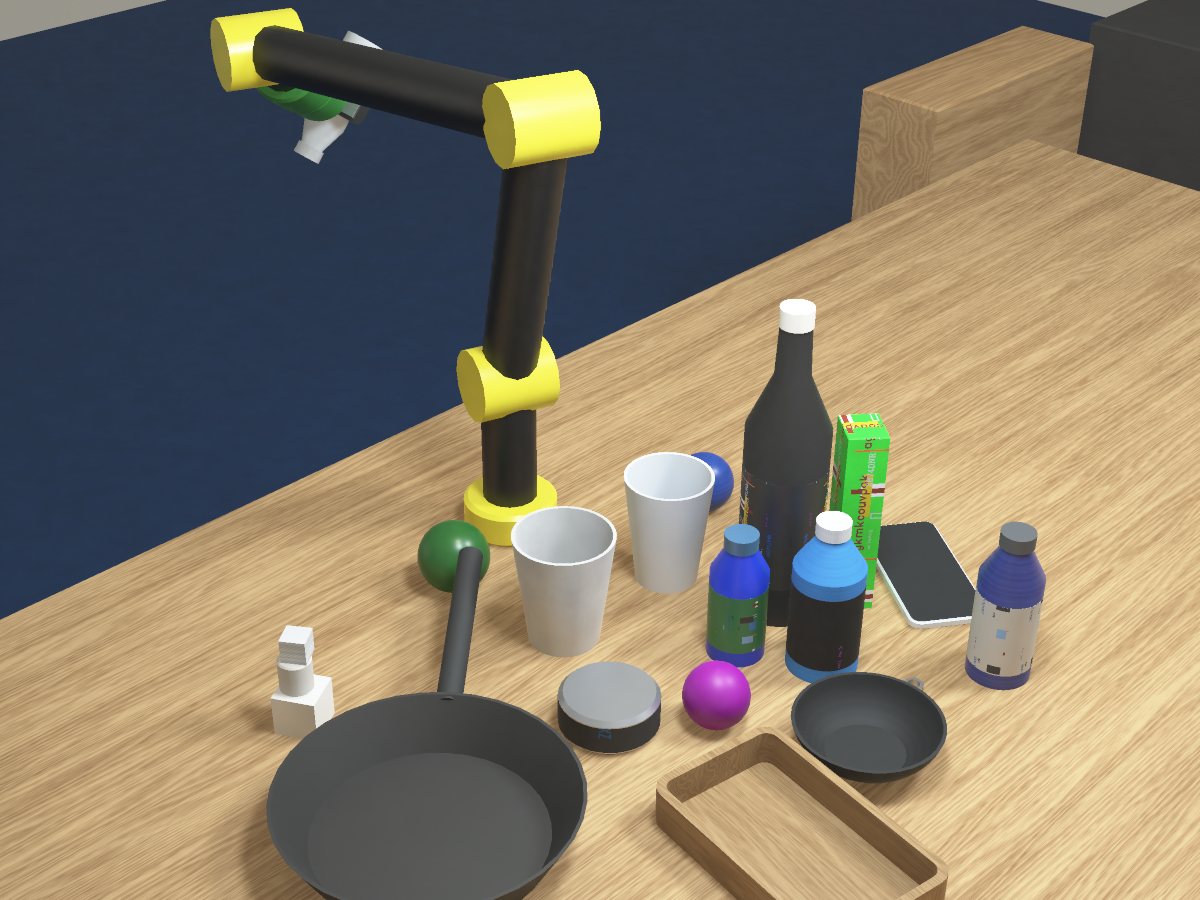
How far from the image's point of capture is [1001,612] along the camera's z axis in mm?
1454

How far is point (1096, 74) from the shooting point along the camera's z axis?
135.77 inches

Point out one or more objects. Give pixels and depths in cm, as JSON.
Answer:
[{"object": "cup", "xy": [563, 589], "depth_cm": 147.7}, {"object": "bowl", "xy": [868, 726], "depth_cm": 144.6}]

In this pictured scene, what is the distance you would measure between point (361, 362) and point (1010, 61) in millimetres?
1553

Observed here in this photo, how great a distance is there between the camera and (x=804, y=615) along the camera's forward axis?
4.821 feet

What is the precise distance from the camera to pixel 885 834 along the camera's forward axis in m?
1.310

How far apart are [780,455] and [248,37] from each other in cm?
63.8

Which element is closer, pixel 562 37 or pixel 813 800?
pixel 813 800

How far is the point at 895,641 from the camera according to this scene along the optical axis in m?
1.550

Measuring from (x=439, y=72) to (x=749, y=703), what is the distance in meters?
0.586

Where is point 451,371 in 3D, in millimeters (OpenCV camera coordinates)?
(-324, -171, 3810)

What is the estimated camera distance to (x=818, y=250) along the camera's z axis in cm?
225.0

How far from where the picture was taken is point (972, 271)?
220.0 cm

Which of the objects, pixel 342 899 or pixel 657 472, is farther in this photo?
pixel 657 472

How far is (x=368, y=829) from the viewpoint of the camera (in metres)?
1.338

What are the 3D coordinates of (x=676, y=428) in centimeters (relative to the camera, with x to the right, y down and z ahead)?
(8.2, -2.3, 186.3)

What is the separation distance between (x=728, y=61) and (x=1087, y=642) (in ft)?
13.968

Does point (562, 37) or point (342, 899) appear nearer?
point (342, 899)
